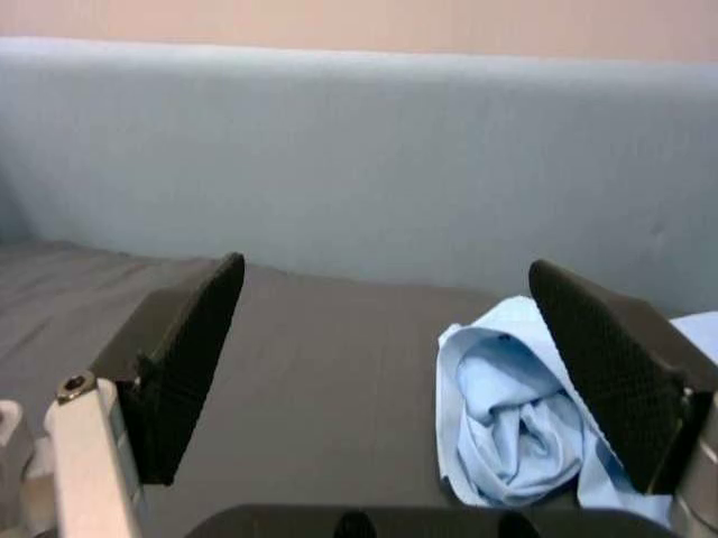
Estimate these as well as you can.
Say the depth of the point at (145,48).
It's about 79.9 centimetres away.
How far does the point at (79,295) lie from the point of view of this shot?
Estimated at 66.0 centimetres.
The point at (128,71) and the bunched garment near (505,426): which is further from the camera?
That would be the point at (128,71).
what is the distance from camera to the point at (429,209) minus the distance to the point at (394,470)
35.1 centimetres more distance.
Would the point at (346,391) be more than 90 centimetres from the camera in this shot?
nope
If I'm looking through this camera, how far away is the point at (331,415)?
It's roughly 48.0 centimetres from the lens.
